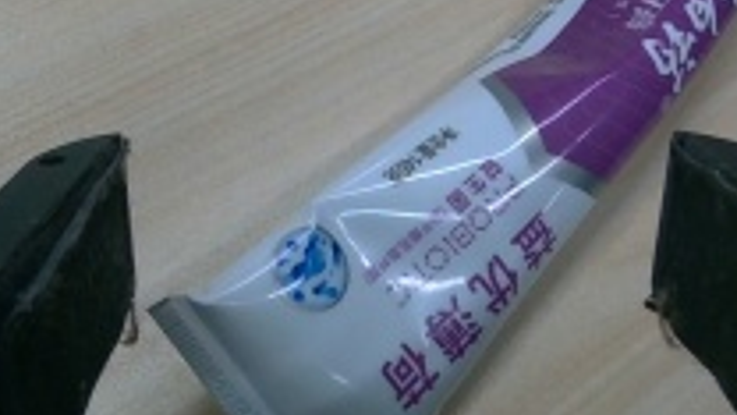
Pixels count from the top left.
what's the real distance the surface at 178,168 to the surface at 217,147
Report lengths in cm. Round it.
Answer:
~1 centimetre
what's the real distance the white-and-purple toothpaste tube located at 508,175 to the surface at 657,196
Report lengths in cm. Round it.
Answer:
~5 centimetres
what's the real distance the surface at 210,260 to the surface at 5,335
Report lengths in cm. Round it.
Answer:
~8 centimetres
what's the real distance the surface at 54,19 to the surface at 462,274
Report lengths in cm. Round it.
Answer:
~10 centimetres
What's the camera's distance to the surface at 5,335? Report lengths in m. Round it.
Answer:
~0.06 metres
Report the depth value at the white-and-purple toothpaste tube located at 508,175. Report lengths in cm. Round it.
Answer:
~13 centimetres
